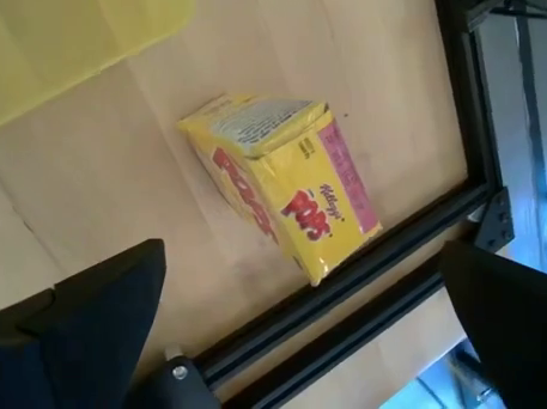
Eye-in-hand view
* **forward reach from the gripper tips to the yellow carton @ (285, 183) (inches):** 1.9
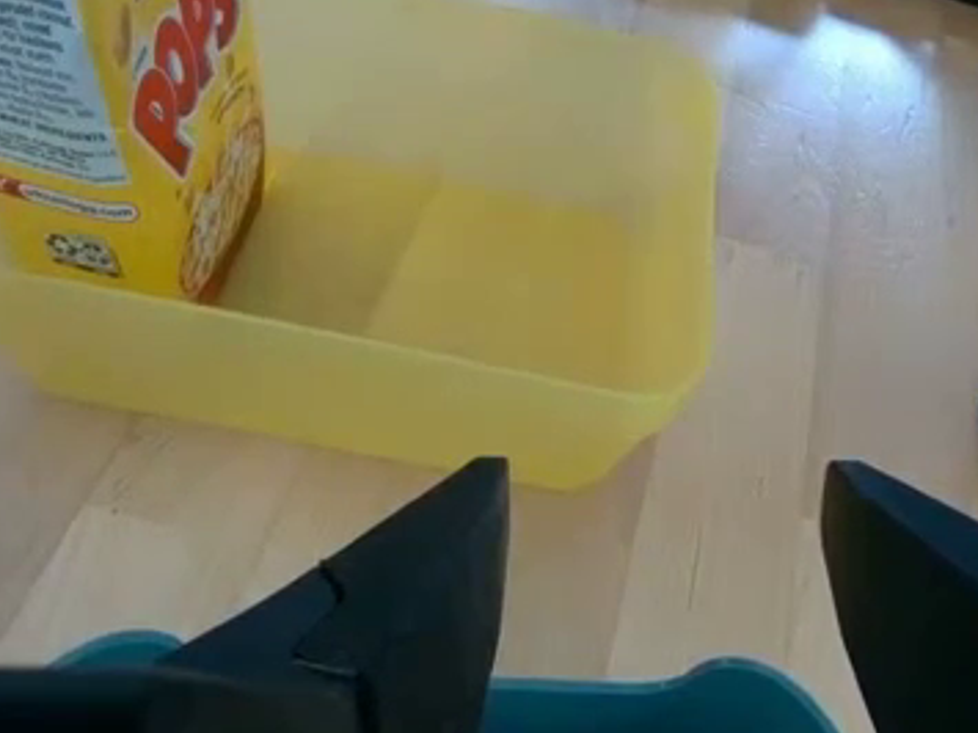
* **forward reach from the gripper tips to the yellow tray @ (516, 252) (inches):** 7.7
